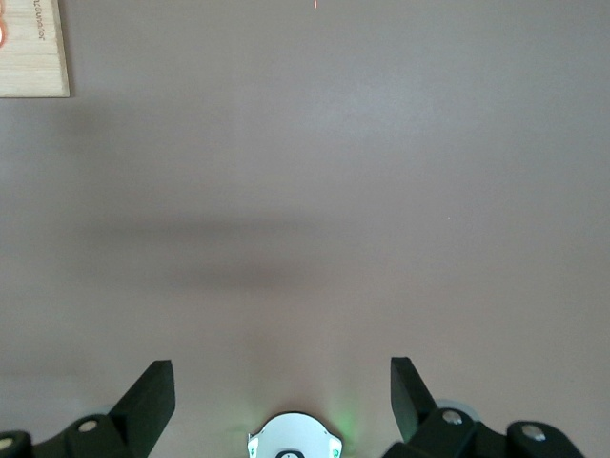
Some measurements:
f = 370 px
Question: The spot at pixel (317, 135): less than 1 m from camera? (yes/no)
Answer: yes

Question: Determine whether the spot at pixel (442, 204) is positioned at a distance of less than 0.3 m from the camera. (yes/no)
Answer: no

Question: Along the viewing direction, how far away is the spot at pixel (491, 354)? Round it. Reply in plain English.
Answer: It's about 0.69 m away.

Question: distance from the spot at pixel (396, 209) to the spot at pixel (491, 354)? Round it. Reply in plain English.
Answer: Looks like 0.33 m.

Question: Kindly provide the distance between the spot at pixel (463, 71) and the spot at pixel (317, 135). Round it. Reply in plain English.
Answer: Somewhere around 0.25 m.

